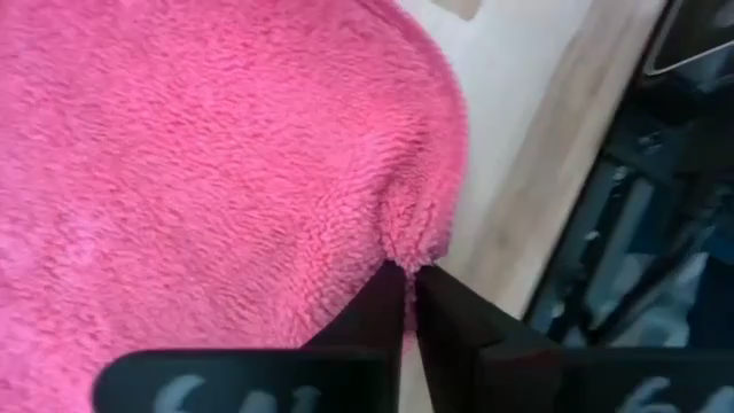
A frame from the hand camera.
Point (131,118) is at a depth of 106mm.
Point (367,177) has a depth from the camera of 106mm.
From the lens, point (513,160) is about 117mm away.
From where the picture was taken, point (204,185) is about 106mm away.
